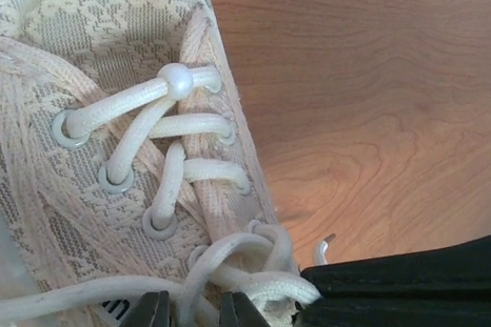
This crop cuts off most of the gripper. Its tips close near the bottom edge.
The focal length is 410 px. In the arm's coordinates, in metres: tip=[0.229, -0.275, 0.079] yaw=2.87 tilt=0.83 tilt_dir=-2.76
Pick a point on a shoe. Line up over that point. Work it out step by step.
Shoe: pixel (53, 99)
Where the gripper would land: (196, 317)
Offset right in the picture ≈ -0.027 m
Offset up in the picture ≈ 0.051 m
Picture right, in the arm's axes = (cos(yaw), sin(yaw)) = (cos(2.87), sin(2.87)) = (-0.963, 0.268)
Picture up, in the arm's axes = (-sin(yaw), cos(yaw)) = (-0.268, -0.963)
Move = offset right × picture right + offset up × picture up = -0.027 × (-0.963, 0.268) + 0.051 × (-0.268, -0.963) = (0.012, -0.056) m
New position = tip + move = (0.229, -0.275) + (0.012, -0.056) = (0.241, -0.331) m
Length of the move = √(0.012² + (-0.056)²) = 0.057 m
Lined up already (within 0.02 m)? 0.057 ≥ 0.02, so no
